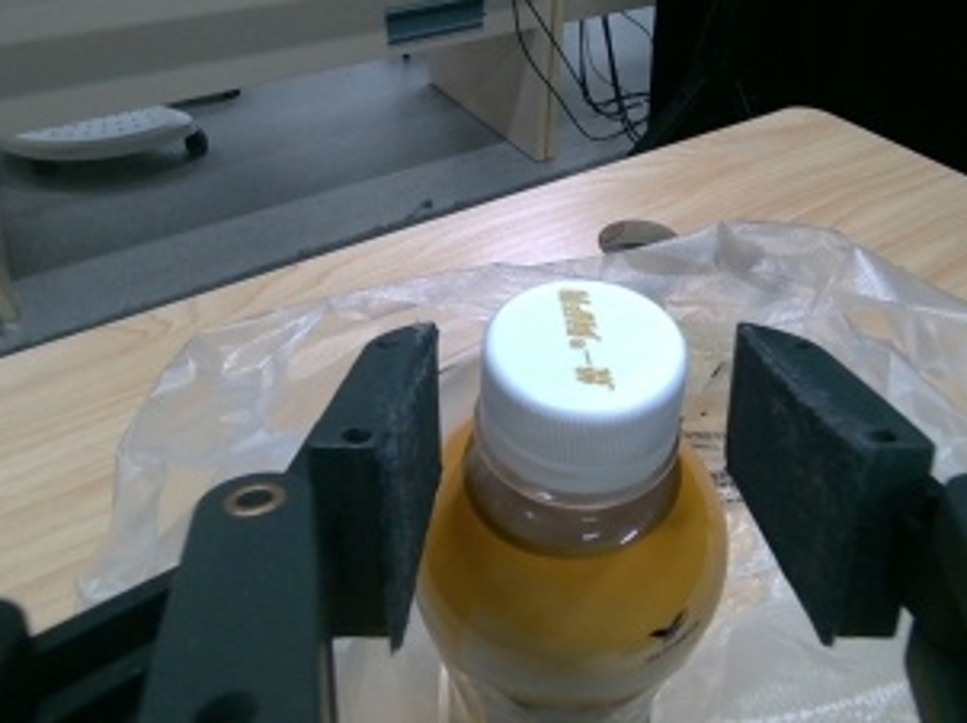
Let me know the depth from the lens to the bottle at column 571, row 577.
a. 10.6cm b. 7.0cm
a. 10.6cm

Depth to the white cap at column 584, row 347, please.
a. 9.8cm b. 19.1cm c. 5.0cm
a. 9.8cm

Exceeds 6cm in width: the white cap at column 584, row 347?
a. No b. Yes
a. No

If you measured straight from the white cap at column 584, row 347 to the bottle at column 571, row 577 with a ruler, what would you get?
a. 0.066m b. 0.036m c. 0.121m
b. 0.036m

